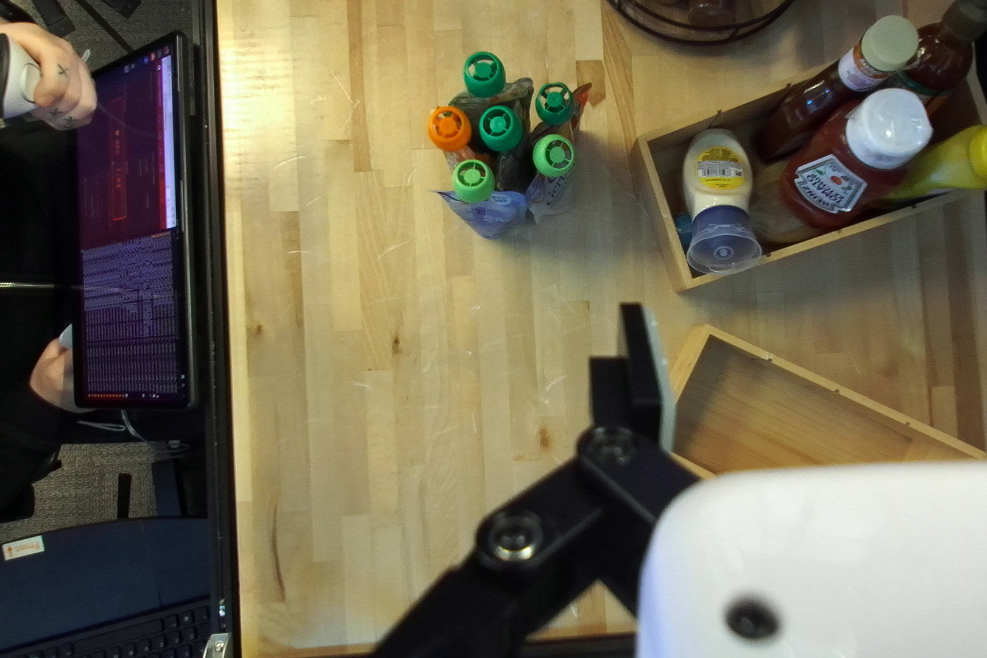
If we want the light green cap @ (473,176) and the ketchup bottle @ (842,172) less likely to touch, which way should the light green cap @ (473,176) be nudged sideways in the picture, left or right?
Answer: left
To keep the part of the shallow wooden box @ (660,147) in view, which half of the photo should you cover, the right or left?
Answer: left
